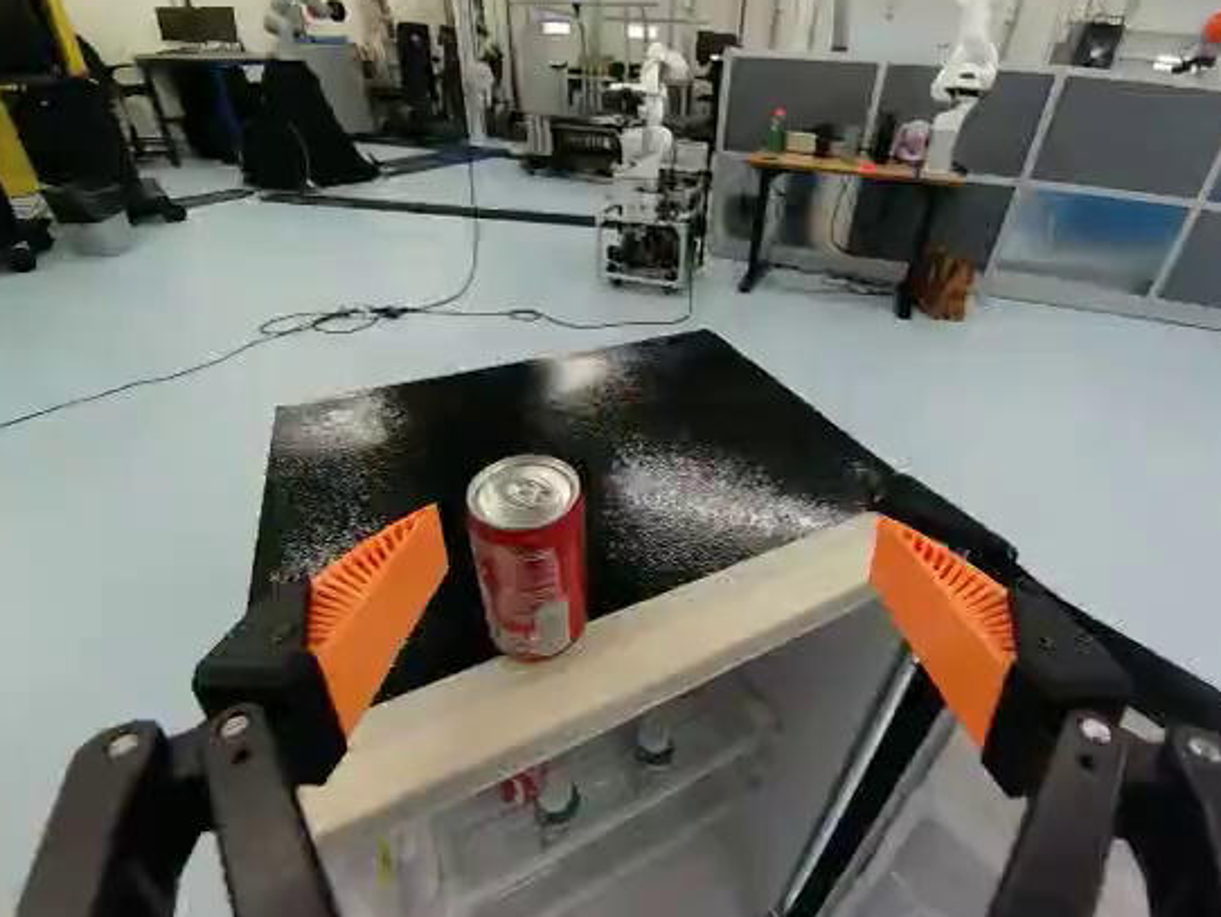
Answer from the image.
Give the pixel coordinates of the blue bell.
not in view
